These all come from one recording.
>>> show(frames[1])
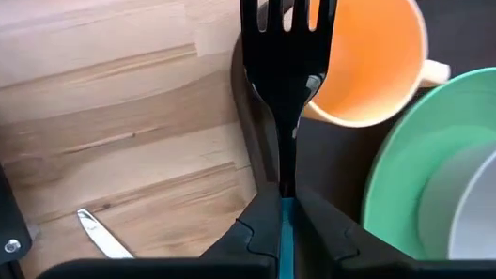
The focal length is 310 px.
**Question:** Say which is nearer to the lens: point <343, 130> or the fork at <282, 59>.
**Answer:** the fork at <282, 59>

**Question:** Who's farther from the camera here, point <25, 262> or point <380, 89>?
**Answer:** point <25, 262>

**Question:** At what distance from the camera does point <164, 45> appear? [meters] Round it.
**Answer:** 0.24 metres

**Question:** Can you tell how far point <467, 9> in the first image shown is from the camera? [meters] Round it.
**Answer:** 0.28 metres

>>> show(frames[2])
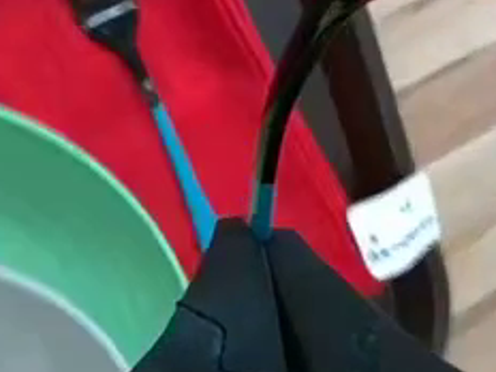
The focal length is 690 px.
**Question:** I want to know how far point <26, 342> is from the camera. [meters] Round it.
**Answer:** 0.27 metres

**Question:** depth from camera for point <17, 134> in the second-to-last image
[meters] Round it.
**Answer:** 0.23 metres

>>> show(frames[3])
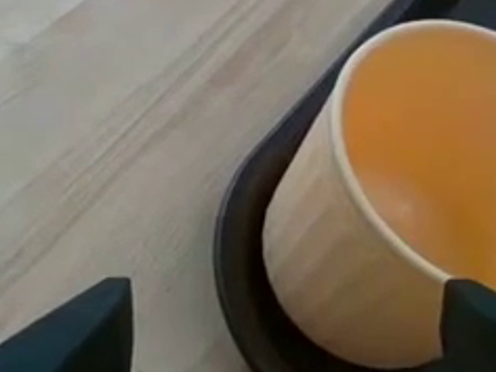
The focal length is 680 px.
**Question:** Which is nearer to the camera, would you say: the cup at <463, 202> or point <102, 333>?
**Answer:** point <102, 333>

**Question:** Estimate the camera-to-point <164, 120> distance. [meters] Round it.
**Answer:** 0.27 metres

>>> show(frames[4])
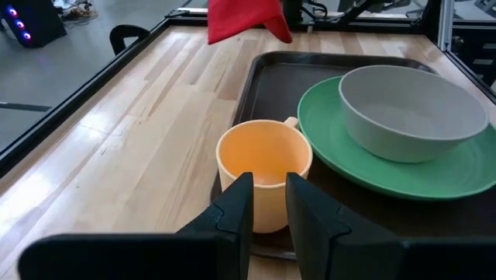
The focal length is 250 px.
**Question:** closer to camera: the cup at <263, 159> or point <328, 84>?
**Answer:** the cup at <263, 159>

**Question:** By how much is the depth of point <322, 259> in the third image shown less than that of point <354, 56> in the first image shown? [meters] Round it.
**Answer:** 0.05 metres

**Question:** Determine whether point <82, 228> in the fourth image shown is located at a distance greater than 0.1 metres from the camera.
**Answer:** yes

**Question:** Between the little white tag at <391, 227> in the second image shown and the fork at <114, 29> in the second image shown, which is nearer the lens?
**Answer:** the fork

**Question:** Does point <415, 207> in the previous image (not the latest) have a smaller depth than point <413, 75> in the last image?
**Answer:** yes

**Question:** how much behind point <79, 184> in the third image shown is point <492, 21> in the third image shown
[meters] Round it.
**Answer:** 0.09 metres

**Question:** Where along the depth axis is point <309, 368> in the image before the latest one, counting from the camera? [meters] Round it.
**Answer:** 0.23 metres

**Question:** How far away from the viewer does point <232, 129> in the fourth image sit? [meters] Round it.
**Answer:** 0.25 metres

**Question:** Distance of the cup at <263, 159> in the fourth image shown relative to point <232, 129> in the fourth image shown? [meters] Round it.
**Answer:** 0.06 metres

